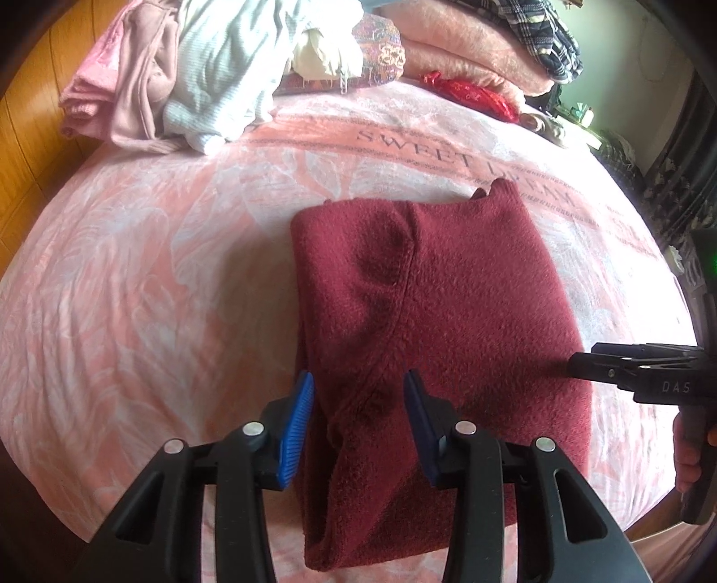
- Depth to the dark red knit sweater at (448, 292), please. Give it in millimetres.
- 171 mm, roughly.
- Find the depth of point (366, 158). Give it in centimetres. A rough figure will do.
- The depth is 33 cm.
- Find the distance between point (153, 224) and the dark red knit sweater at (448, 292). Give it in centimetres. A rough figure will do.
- Straight line: 32 cm.
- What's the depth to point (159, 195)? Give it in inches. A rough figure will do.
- Maybe 11 in.
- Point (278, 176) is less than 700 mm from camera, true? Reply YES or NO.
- YES
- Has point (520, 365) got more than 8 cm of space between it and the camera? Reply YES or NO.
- YES
